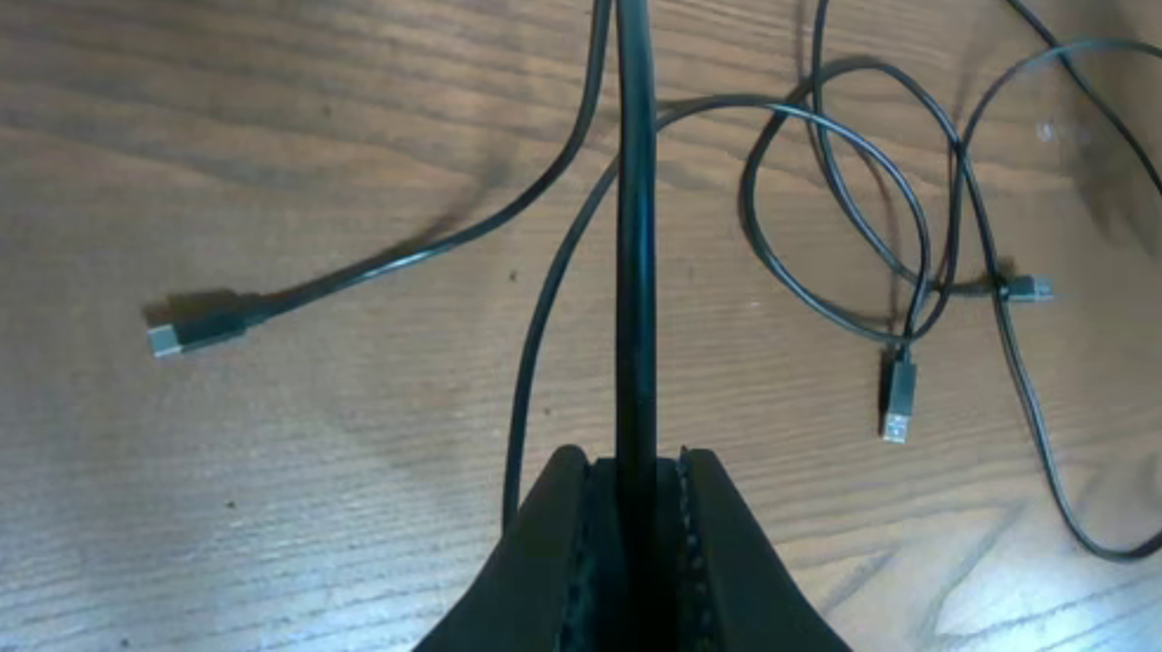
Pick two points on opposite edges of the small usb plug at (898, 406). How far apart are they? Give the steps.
Physical size: about 4.6 cm
Endpoints: (898, 350), (898, 442)
Size in pixels = 442 - 350 = 92 px
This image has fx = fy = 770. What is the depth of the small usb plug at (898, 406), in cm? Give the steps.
Depth = focal length * physical size / size in pixels = 770 * 4.6 / 92 = 38.5 cm
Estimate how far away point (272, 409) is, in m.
0.244
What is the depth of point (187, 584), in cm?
22.6
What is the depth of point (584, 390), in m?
0.303
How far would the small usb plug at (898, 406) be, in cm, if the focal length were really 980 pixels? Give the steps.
Depth = focal length * physical size / size in pixels = 980 * 4.6 / 92 = 49.0 cm
